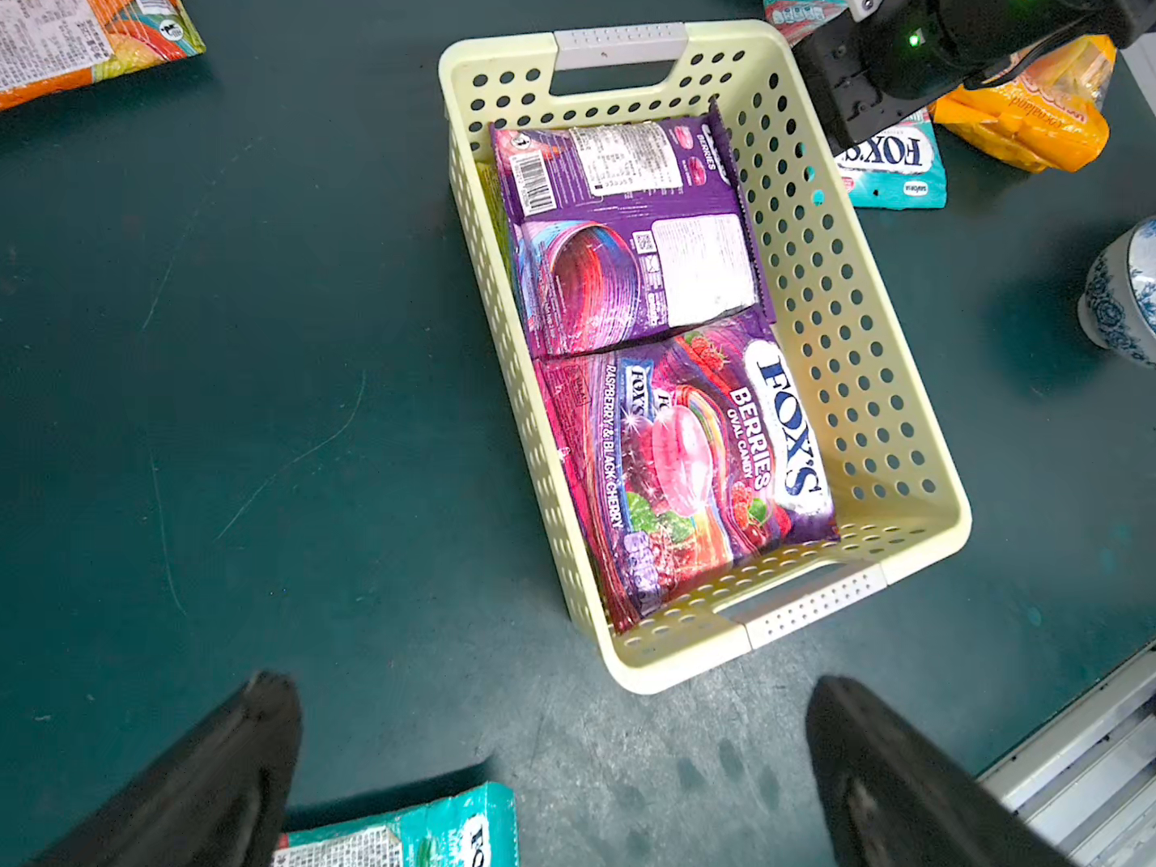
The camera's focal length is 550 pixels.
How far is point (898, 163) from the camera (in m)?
0.41
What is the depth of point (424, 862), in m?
0.24
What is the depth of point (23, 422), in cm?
25.9
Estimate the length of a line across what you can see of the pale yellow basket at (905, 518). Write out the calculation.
True size ≈ 29.6 cm
Opposite edges: (562, 31), (797, 628)
Size in the image = √((797 − 562)² + (628 − 31)²) = 642 px
